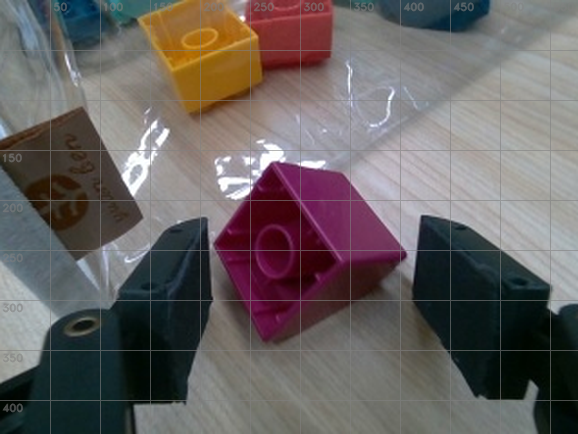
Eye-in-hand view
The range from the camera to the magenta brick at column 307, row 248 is 94 mm.
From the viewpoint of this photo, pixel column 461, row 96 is 144 mm away.
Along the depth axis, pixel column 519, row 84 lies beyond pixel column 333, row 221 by 56 mm.
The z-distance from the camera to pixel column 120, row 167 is 136 mm.
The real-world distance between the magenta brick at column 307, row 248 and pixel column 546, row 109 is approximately 107 mm.
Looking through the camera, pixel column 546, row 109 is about 139 mm away.
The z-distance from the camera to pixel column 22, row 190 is 73 mm.
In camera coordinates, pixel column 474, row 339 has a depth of 71 mm.
